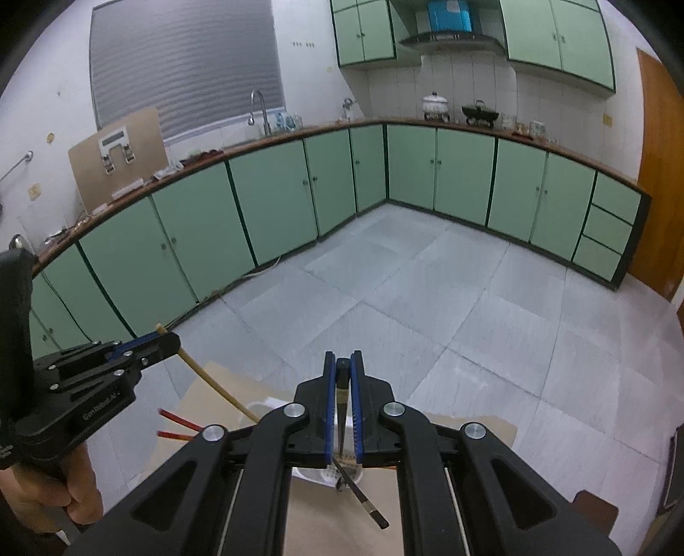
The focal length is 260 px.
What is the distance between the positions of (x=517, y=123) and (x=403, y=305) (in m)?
1.531

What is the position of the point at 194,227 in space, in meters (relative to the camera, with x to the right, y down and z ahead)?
(-0.758, -0.328, 1.175)

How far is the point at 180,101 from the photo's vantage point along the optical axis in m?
1.135

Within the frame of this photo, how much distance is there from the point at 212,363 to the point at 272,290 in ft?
3.319

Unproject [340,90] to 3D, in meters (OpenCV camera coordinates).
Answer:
(-0.017, -1.895, 1.955)

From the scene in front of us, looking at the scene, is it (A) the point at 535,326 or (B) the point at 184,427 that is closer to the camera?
(B) the point at 184,427

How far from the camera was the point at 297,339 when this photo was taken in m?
1.179

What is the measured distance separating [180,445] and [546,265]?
2060mm

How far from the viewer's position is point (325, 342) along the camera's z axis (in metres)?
1.151

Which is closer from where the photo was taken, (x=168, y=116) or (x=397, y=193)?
(x=168, y=116)

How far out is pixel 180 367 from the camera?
1080 mm

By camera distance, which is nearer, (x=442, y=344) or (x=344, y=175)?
(x=442, y=344)

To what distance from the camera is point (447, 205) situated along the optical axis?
1885 millimetres

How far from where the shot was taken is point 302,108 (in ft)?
5.926

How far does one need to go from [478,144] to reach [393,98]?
3.938 feet

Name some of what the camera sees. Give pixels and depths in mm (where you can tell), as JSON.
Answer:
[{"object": "holder", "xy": [267, 404]}, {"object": "wooden handle", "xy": [213, 382]}, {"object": "black handle", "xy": [342, 385], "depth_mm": 121}]

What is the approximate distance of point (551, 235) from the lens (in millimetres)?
1353

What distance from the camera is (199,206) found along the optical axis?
1.143m
